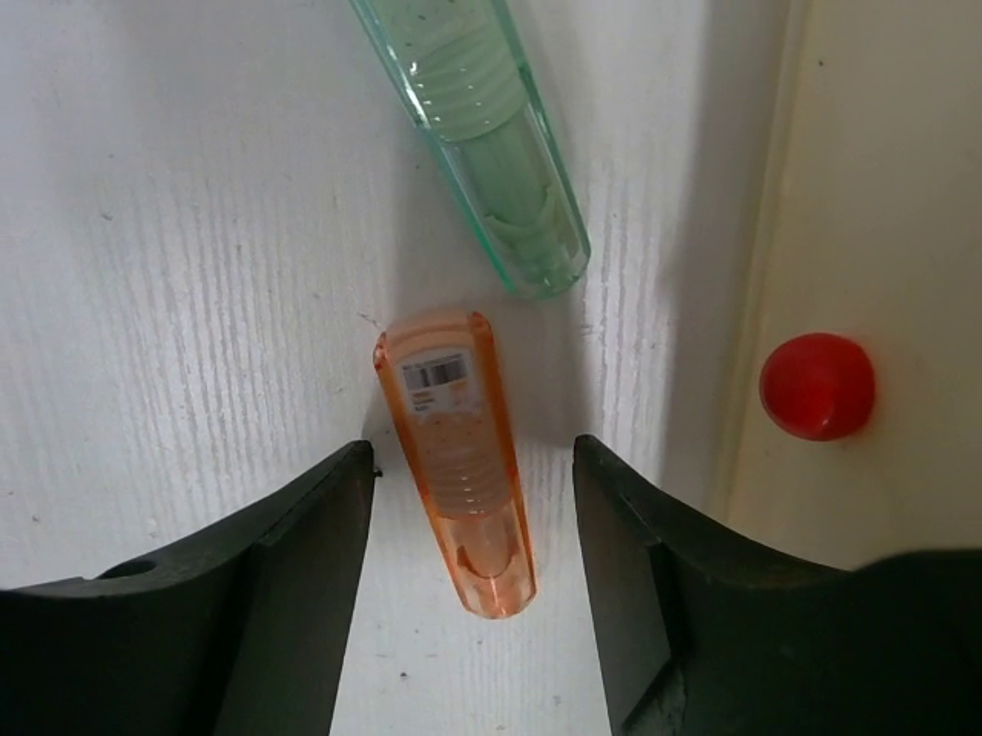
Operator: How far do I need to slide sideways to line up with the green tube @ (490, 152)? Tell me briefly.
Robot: Estimate: 5 mm right.
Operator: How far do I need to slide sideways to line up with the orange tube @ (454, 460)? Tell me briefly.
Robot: Estimate: 3 mm left.
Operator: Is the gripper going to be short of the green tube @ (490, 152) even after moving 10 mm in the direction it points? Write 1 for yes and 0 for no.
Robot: 1
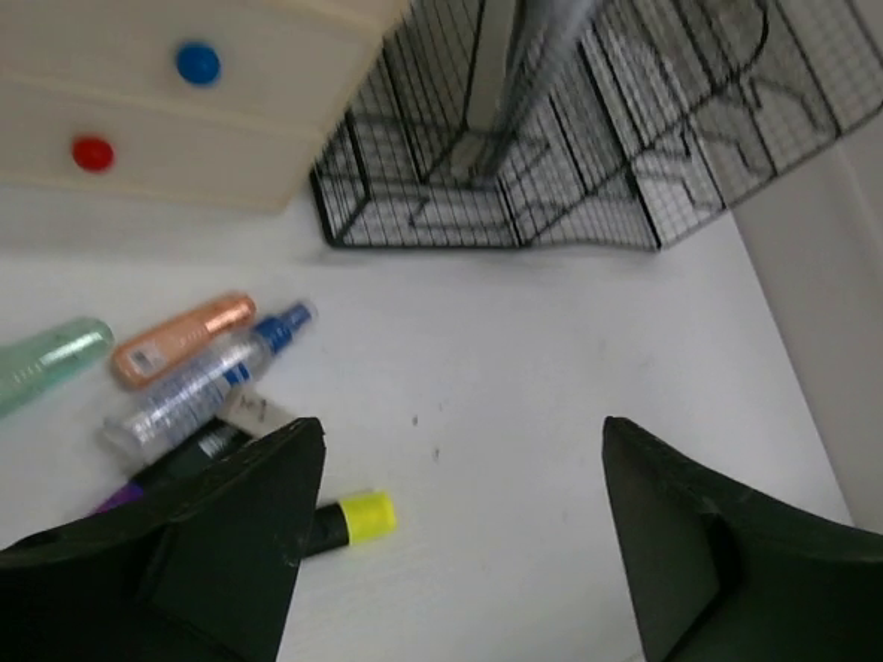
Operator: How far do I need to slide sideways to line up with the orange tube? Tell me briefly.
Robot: Estimate: 161 mm left.
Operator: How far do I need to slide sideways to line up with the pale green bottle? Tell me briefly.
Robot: Estimate: 209 mm left.
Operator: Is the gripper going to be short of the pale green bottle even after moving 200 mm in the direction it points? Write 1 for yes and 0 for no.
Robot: 0
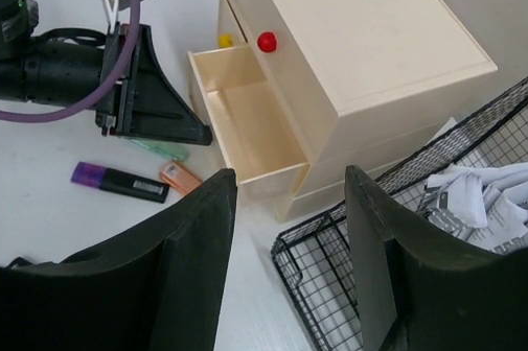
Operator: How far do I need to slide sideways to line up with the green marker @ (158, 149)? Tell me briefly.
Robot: Estimate: 172 mm left.
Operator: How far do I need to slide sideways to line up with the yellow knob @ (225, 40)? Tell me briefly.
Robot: Estimate: 83 mm left.
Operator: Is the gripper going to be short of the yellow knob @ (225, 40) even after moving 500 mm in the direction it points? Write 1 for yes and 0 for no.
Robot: 0
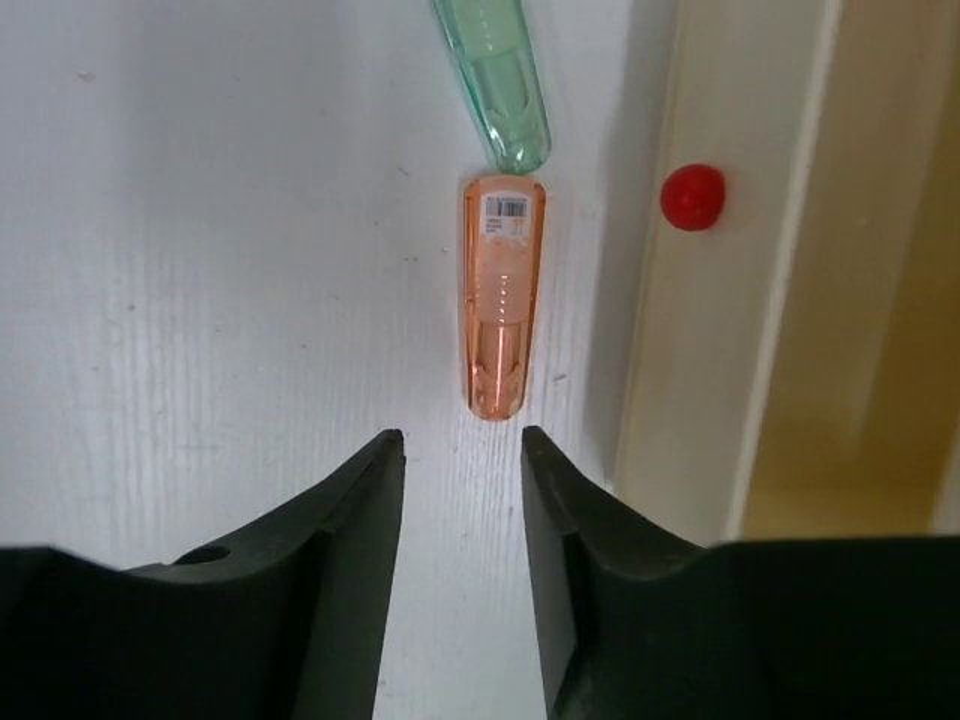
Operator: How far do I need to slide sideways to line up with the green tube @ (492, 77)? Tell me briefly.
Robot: Estimate: 9 mm right.
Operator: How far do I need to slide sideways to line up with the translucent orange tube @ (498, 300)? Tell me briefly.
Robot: Estimate: 11 mm right.
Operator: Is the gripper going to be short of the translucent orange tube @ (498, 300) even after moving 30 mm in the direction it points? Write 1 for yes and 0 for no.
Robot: 1
